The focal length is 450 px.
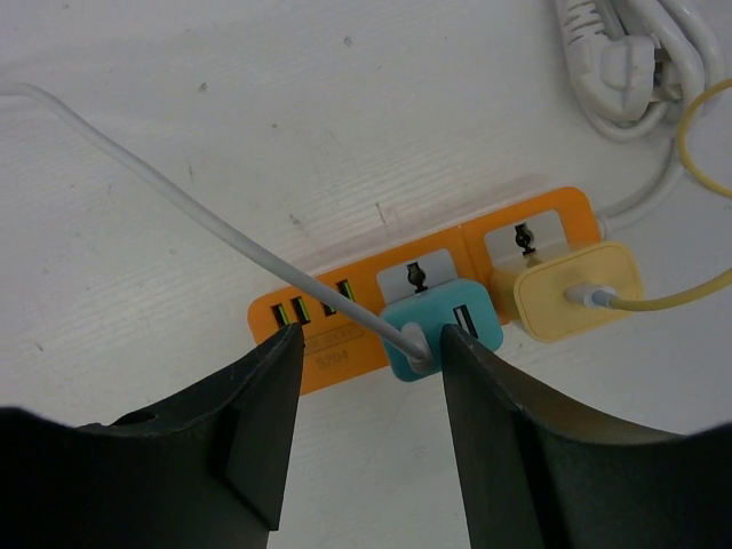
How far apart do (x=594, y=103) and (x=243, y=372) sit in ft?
0.613

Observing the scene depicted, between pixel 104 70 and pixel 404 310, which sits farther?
pixel 104 70

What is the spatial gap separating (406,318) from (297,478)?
0.135 meters

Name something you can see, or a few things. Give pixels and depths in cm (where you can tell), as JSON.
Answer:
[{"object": "white cable", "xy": [206, 217]}, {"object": "yellow plug", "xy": [578, 292], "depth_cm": 14.5}, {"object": "teal plug", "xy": [436, 327], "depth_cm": 15.2}, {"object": "orange power strip", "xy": [343, 343], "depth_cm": 19.9}]

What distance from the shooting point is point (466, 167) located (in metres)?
0.221

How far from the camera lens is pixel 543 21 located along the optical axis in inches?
8.41

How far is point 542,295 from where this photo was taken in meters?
0.152

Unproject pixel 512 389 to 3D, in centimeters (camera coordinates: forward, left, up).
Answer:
(9.0, -2.8, -2.2)

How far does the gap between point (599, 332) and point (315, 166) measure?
16.5 cm

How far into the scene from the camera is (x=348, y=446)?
0.235 metres

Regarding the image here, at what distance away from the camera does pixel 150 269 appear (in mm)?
231

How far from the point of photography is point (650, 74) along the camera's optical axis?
178 millimetres

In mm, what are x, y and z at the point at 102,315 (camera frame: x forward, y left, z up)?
(233, 143, -18)

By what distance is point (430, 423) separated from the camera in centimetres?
23.2

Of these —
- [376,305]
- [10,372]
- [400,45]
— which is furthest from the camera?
[10,372]

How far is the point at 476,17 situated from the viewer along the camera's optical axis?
21.5 cm

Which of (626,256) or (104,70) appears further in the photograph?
(104,70)

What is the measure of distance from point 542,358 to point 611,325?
0.038 m
